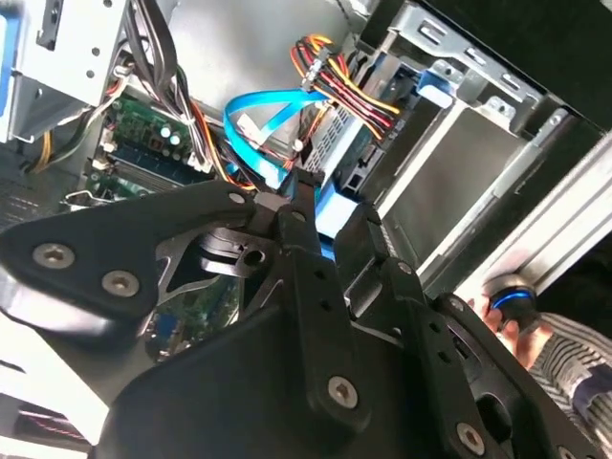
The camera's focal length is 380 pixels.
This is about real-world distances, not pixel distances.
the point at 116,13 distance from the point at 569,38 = 186mm.
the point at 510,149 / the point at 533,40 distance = 74mm.
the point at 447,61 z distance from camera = 172mm.
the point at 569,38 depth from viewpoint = 156mm.
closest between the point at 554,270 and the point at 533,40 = The point at 533,40.
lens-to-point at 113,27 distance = 153mm.
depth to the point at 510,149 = 218mm.
